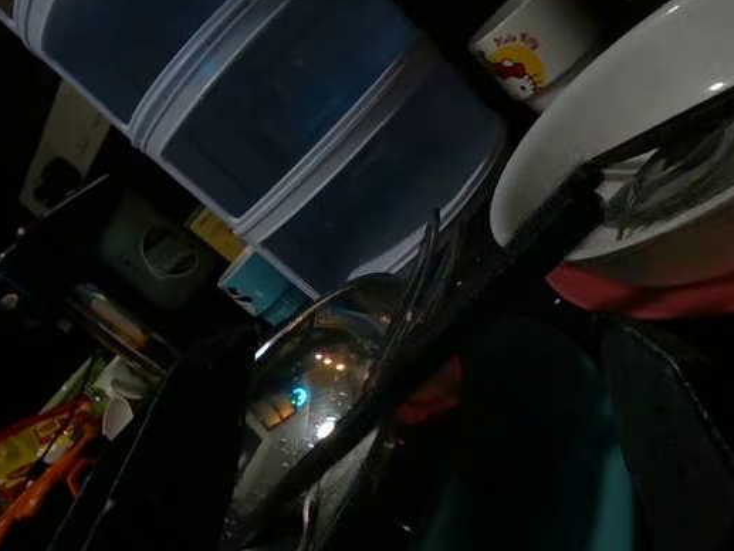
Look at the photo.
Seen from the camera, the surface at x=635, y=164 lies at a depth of 23.3 cm.
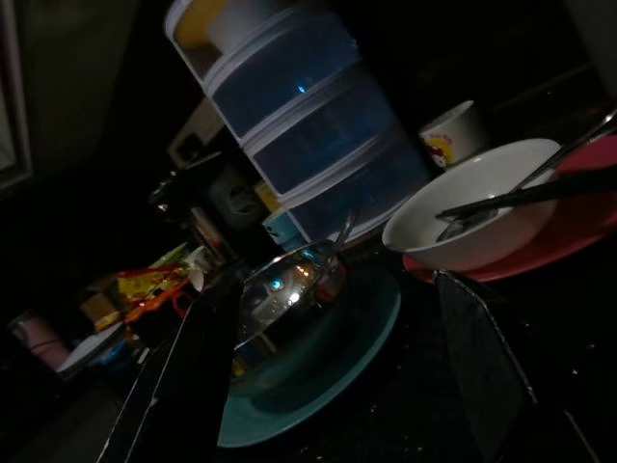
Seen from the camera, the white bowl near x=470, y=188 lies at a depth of 38.9 cm.
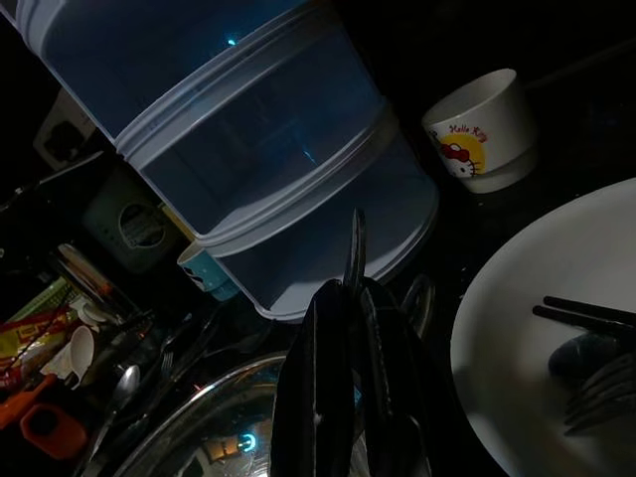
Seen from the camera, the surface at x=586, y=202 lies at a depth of 19.8 cm.
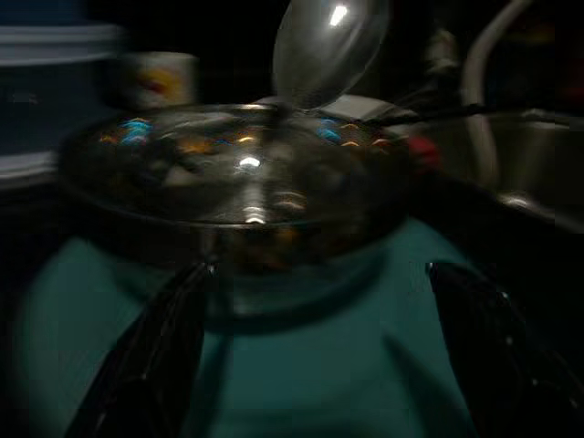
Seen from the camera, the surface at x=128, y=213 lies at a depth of 11.1 cm.
